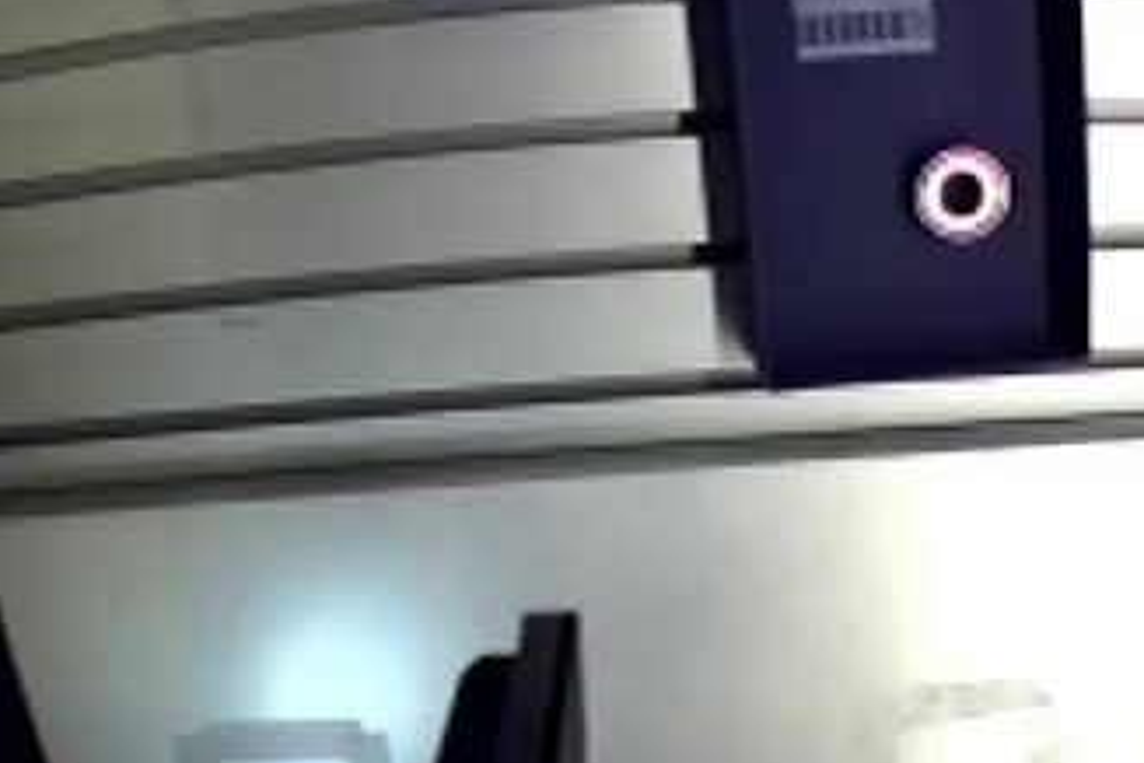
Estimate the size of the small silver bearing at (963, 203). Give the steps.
Actual span ≈ 3.5 cm
Opposite edges: (963, 148), (963, 243)
Span in pixels = 243 - 148 = 95 px
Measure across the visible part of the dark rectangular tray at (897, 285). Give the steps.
Actual span ≈ 14.0 cm
Opposite edges: (700, 104), (1084, 78)
Span in pixels = sqrt((1084 - 700)^2 + (104 - 78)^2) = 385 px
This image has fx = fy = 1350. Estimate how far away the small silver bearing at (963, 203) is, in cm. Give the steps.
Depth = focal length * actual span / span in pixels = 1350 * 3.5 / 95 = 49.7 cm
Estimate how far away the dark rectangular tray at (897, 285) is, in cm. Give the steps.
Depth = focal length * actual span / span in pixels = 1350 * 14.0 / 385 = 49.1 cm
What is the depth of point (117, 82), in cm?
45.6
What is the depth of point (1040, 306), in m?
0.50
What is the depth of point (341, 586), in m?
0.53
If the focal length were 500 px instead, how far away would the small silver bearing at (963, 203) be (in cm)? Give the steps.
Depth = focal length * actual span / span in pixels = 500 * 3.5 / 95 = 18.4 cm
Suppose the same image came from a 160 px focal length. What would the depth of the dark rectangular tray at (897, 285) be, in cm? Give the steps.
Depth = focal length * actual span / span in pixels = 160 * 14.0 / 385 = 5.8 cm
